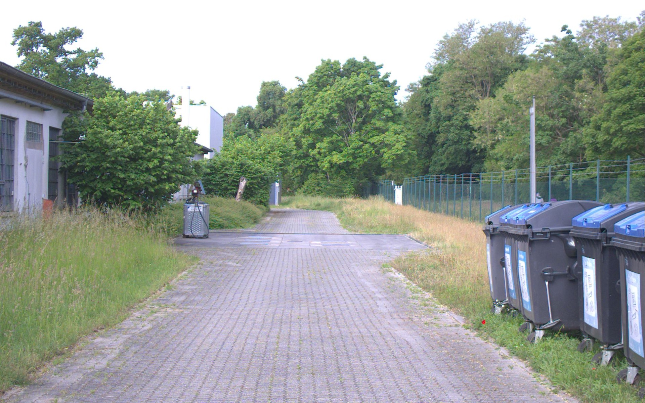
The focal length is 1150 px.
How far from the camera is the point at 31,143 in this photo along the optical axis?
28018 mm

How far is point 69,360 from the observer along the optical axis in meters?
10.5

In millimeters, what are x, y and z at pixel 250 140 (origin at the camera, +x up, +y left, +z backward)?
(3675, 4573, -75439)

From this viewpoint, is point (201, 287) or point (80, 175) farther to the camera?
point (80, 175)

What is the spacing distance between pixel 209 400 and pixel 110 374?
1.39m

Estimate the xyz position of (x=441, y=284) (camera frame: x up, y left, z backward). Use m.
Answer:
(-1.52, -2.12, -20.19)

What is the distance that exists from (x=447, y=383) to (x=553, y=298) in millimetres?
1897

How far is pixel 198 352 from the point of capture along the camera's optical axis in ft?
37.4

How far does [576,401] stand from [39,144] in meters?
22.1

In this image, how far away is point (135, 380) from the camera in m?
9.68

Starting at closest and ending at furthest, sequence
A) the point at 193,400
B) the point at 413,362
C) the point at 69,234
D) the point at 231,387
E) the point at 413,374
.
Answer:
the point at 193,400 → the point at 231,387 → the point at 413,374 → the point at 413,362 → the point at 69,234

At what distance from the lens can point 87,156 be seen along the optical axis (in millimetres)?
31579

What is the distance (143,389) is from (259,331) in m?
4.13

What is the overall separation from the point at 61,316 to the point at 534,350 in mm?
5049

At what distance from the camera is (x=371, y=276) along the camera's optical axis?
921 inches

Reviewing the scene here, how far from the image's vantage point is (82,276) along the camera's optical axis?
15.8 meters

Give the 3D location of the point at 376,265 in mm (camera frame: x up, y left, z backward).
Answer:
(-1563, -1303, -26539)

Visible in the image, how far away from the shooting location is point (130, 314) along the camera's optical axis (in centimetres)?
1432

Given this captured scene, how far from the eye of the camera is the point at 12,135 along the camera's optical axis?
87.5 feet

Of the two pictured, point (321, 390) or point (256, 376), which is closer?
point (321, 390)

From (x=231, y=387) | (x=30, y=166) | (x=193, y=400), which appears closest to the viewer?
(x=193, y=400)

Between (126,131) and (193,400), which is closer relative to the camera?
(193,400)

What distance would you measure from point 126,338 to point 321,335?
2.13 metres
